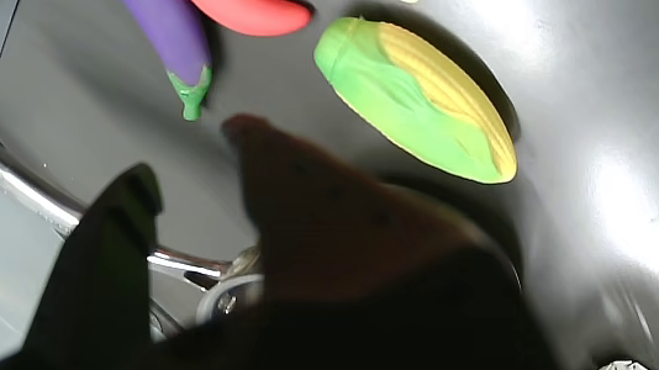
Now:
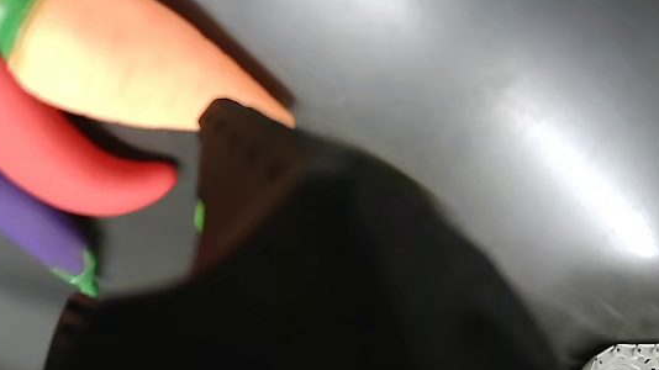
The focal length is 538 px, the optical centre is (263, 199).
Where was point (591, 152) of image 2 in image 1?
[654, 121]
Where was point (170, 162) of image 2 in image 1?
[308, 8]
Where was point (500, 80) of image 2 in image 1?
[588, 20]
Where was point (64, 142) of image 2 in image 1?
out of view
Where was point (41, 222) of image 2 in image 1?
[178, 22]
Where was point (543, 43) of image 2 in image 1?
[627, 1]
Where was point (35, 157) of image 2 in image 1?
out of view
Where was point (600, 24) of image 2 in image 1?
out of view
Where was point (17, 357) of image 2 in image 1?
[86, 184]
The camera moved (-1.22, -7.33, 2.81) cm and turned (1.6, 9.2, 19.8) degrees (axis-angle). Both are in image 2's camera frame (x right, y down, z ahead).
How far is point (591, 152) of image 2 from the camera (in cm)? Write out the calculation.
Same point in image 1: (654, 121)
Lens distortion: too large to triangulate
Depth ~ 21.3 cm
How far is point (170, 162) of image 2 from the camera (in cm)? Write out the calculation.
Same point in image 1: (308, 8)
Lens distortion: too large to triangulate
Depth ~ 24.4 cm
